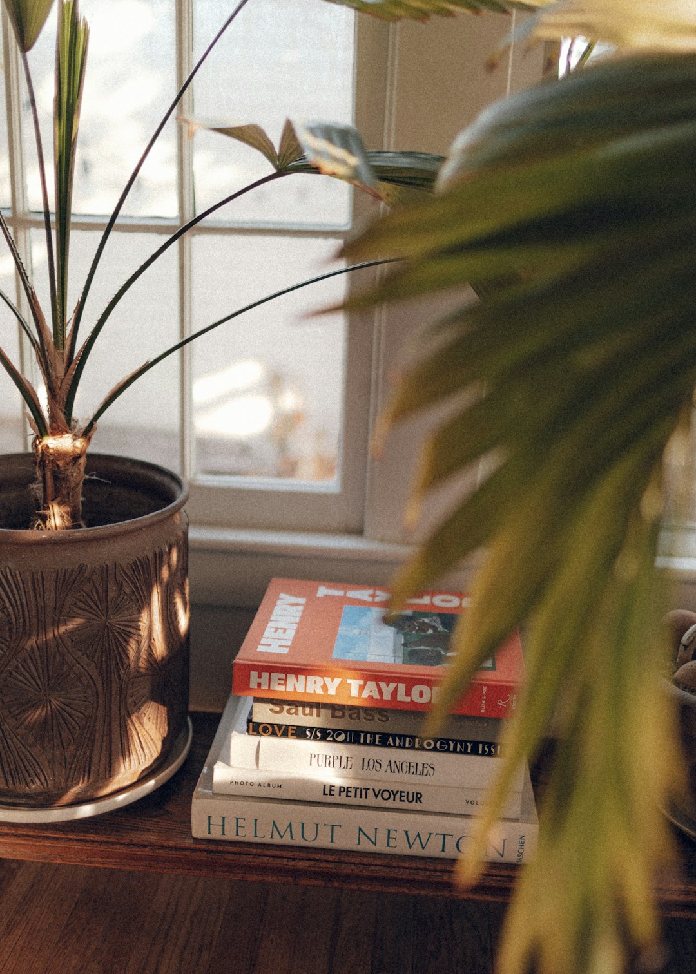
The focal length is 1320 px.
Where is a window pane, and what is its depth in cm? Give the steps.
Location: (266, 361)
Endpoints: (258, 236), (274, 475)
Apparent size = √((274 − 258)² + (475 − 236)²) = 240 px
True size ≈ 28.7 cm
Depth = focal length × true size / apparent size = 1320 × 28.7 / 240 = 157.8 cm
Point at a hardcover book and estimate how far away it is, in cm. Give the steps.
Location: (349, 820)
Endpoints: (191, 802), (533, 844)
Apparent size = √((533 − 191)² + (844 − 802)²) = 345 px
True size ≈ 33.5 cm
Depth = focal length × true size / apparent size = 1320 × 33.5 / 345 = 128.2 cm
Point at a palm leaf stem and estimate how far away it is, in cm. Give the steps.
Location: (216, 325)
Endpoints: (82, 433), (395, 258)
Apparent size = √((395 − 82)² + (433 − 258)²) = 359 px
True size ≈ 34.9 cm
Depth = focal length × true size / apparent size = 1320 × 34.9 / 359 = 128.3 cm
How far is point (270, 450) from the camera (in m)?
1.611
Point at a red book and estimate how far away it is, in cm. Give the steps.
Location: (363, 652)
Endpoints: (247, 637), (522, 669)
Apparent size = √((522 − 247)² + (669 − 637)²) = 277 px
True size ≈ 27.7 cm
Depth = focal length × true size / apparent size = 1320 × 27.7 / 277 = 132.0 cm
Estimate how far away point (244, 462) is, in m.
1.618
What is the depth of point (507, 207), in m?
0.725
